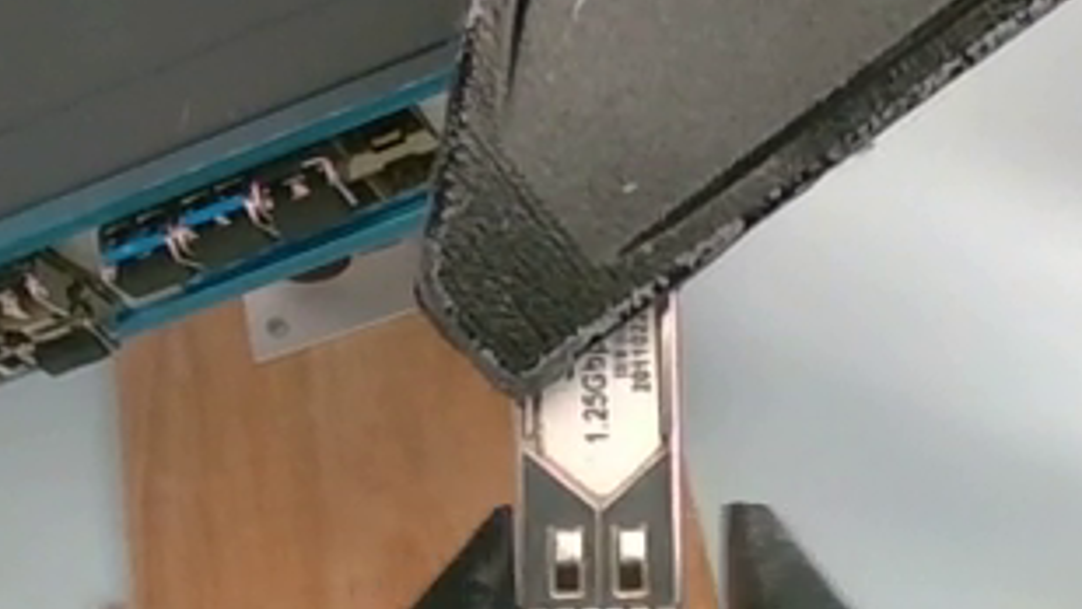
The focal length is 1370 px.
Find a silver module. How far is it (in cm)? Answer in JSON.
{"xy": [600, 432], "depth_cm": 13.1}
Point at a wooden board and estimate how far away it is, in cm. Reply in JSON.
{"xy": [302, 488], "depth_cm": 52.9}
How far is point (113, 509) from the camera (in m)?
0.552
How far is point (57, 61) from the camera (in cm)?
22.9
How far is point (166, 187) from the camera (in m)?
0.217
